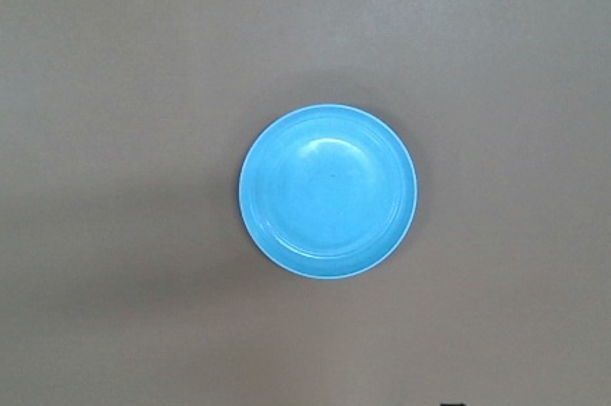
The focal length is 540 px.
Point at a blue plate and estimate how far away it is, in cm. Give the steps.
Location: (328, 176)
Endpoints: (239, 191), (416, 191)
Apparent size = 416 - 239 = 177 px
Real size ≈ 19.5 cm
Distance from the camera = focal length * real size / apparent size = 540 * 19.5 / 177 = 59.5 cm
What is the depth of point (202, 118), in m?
0.59
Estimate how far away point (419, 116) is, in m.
0.59
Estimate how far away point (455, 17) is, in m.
0.57
